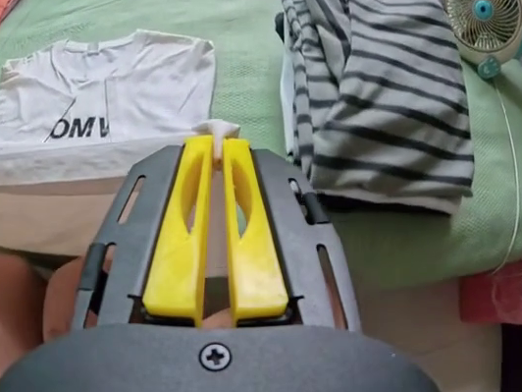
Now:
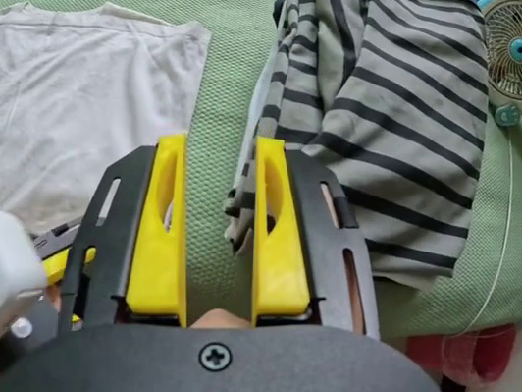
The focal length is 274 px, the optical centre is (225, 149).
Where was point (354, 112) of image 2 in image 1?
[359, 78]
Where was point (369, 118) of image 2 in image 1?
[370, 81]
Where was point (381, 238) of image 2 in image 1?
[403, 164]
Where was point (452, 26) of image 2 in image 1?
[416, 4]
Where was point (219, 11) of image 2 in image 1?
[227, 38]
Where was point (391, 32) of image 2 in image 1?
[369, 21]
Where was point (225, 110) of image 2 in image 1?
[254, 113]
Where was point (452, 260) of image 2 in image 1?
[467, 180]
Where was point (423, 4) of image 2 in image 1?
out of view
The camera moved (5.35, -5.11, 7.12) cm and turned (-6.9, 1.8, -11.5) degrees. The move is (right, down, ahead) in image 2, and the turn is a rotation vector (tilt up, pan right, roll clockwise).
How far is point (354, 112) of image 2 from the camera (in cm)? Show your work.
Match in image 1: (359, 78)
Lens distortion: too large to triangulate
Depth by eye: about 20.0 cm
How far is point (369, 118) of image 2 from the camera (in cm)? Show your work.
Match in image 1: (370, 81)
Lens distortion: too large to triangulate
Depth by eye: about 20.4 cm
